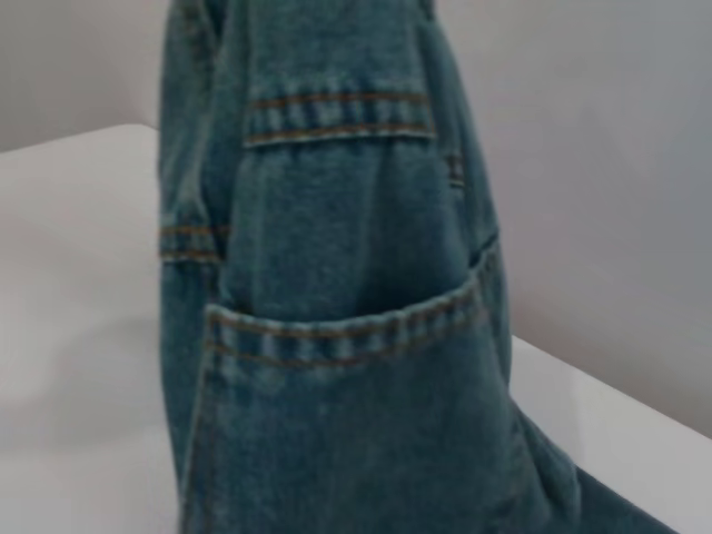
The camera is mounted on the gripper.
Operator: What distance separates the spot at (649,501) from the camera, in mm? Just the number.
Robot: 299
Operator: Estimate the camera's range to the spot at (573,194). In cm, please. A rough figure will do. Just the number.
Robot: 36
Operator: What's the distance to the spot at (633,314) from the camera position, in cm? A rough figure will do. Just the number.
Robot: 37
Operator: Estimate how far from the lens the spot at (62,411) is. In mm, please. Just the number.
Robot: 353
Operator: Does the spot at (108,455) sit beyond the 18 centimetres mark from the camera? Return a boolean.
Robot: true
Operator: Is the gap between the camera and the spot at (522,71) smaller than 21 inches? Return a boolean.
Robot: true
